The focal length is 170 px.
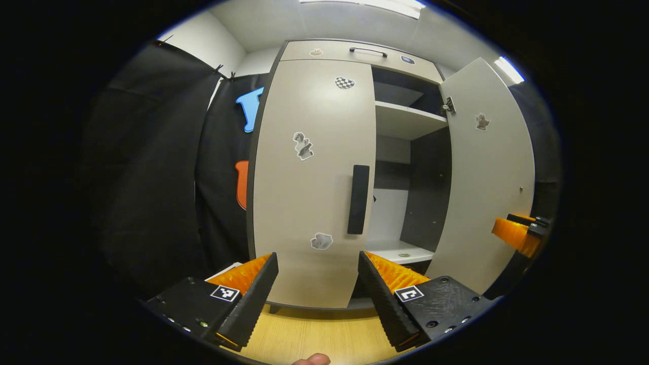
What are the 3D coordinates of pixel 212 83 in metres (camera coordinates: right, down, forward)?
(-0.660, -0.680, 0.595)

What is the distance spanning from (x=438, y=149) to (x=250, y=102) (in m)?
0.94

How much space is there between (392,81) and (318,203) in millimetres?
483

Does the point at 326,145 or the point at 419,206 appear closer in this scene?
the point at 326,145

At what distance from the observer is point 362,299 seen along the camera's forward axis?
1.479 ft

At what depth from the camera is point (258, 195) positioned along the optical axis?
0.32 metres

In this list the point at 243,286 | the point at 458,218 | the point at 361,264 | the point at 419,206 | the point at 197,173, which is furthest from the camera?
the point at 197,173

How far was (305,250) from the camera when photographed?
33.3cm

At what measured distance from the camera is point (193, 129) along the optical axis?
0.58 metres

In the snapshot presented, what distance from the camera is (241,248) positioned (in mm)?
751

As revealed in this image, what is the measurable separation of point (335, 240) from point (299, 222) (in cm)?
8.9

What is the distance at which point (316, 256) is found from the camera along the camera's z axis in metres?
0.33

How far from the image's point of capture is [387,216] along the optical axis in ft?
2.08

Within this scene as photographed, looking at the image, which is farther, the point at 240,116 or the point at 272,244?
the point at 240,116

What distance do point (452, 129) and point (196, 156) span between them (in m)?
1.06

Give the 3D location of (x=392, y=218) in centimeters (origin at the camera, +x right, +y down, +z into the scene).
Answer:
(29.1, 16.2, 63.4)

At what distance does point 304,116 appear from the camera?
31.3cm

